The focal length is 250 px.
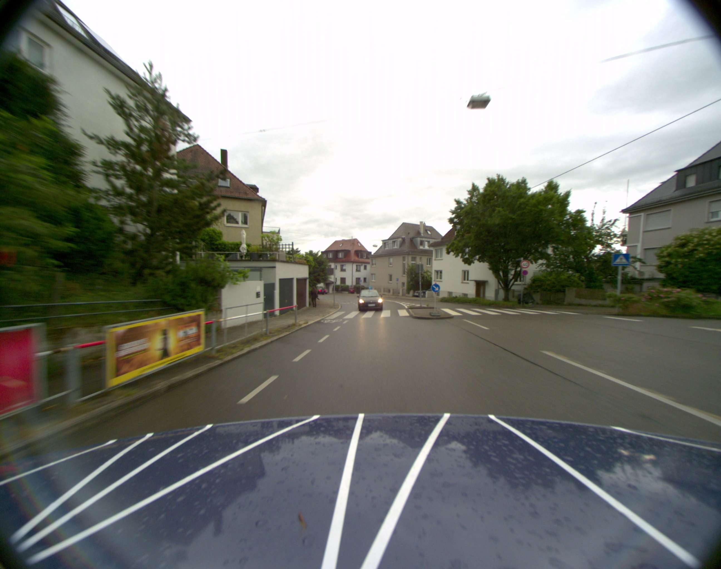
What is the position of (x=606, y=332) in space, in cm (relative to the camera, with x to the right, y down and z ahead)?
(754, 141, 781)

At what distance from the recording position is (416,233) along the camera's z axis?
46991 millimetres

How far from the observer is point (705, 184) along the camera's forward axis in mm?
19197

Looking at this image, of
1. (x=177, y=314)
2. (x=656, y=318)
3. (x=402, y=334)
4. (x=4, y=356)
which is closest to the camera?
(x=4, y=356)

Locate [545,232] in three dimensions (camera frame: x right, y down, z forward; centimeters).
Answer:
(1301, -387, 1796)

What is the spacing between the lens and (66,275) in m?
6.03

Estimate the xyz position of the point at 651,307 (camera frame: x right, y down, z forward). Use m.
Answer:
(13.74, 0.97, 12.00)

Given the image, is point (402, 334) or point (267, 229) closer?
point (402, 334)

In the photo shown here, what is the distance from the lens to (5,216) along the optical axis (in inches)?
142

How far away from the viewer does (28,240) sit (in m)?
3.46

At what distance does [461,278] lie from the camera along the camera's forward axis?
3123cm

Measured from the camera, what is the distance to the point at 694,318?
10704 mm

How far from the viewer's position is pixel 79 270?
598 centimetres

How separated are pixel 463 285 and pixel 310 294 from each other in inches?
764

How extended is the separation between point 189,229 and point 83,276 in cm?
253

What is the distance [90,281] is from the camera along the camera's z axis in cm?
613

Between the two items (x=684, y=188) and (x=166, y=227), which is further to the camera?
(x=684, y=188)

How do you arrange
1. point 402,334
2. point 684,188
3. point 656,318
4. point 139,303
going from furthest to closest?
1. point 684,188
2. point 656,318
3. point 402,334
4. point 139,303

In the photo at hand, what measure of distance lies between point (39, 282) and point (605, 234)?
29.0m

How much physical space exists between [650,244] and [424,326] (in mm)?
26547

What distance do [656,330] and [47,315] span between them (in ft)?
50.4

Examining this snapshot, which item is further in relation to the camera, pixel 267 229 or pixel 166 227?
pixel 267 229

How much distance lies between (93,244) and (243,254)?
27.0 feet
